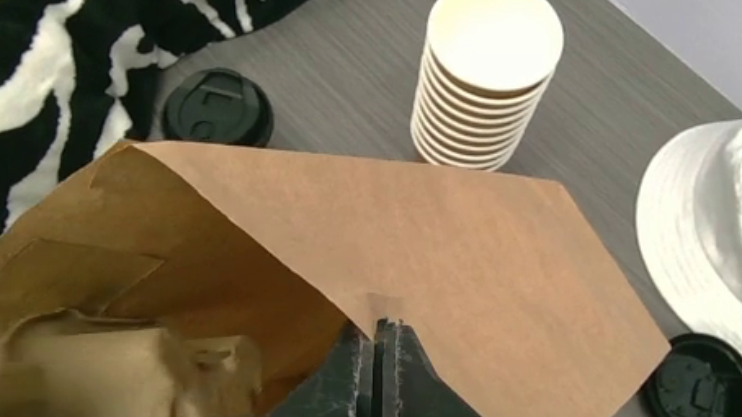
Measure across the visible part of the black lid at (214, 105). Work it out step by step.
Physical size ≈ 7.9 cm
Endpoints: (167, 103), (270, 109)
Size in pixels = √((270 - 167)² + (109 - 103)²) = 103 px
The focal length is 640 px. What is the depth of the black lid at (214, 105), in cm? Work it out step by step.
Distance = focal length × physical size / size in pixels = 640 × 7.9 / 103 = 49.1 cm
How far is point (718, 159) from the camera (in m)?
0.555
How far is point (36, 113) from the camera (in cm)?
49.9
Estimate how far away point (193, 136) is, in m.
0.487
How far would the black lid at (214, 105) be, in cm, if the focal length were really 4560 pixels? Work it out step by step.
Distance = focal length × physical size / size in pixels = 4560 × 7.9 / 103 = 349.7 cm
